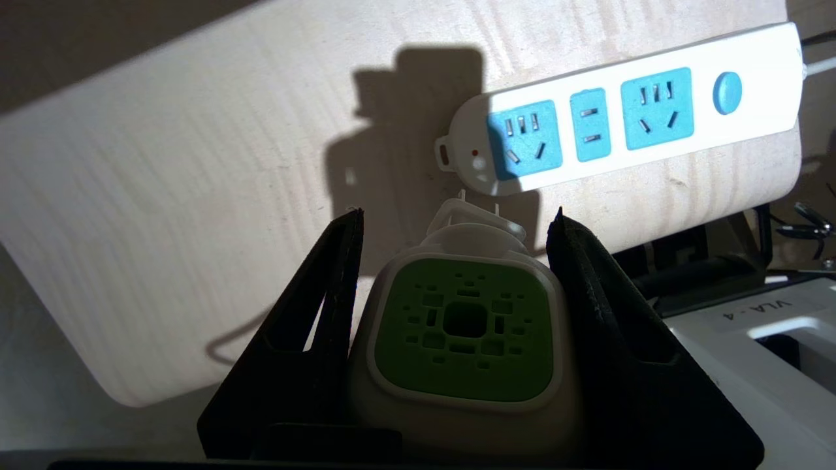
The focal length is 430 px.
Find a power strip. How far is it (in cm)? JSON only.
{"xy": [627, 111], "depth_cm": 21.2}
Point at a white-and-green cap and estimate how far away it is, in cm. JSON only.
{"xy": [466, 326], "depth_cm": 8.7}
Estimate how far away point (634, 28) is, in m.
0.232
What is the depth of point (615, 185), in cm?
25.1
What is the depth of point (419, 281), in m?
0.090
